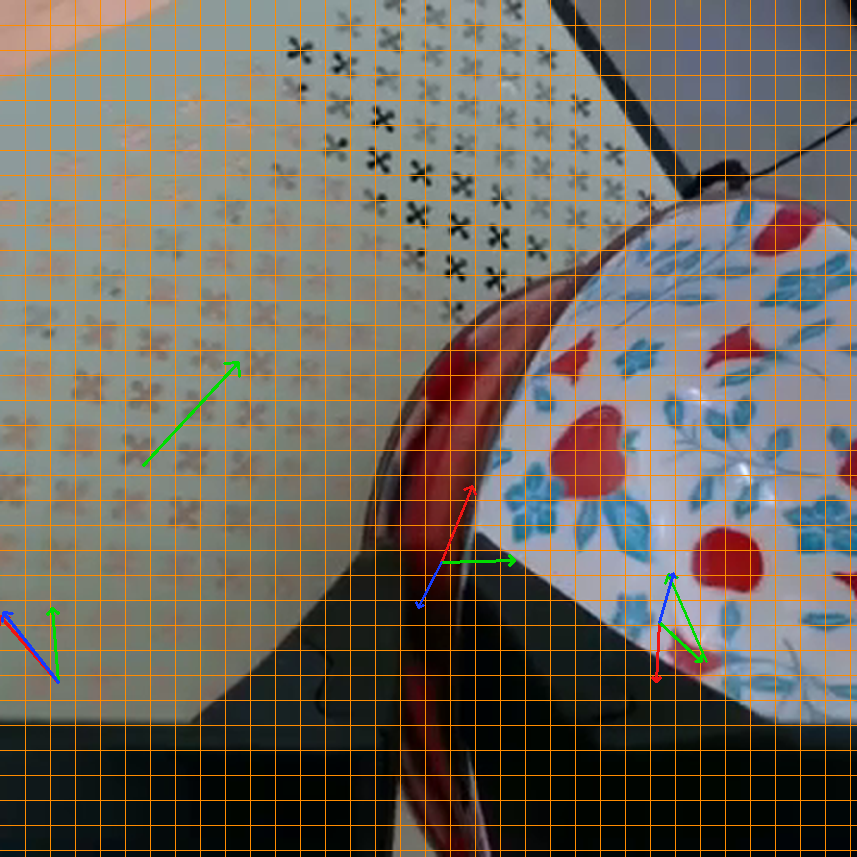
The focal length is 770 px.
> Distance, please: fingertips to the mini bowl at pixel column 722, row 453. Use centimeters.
8
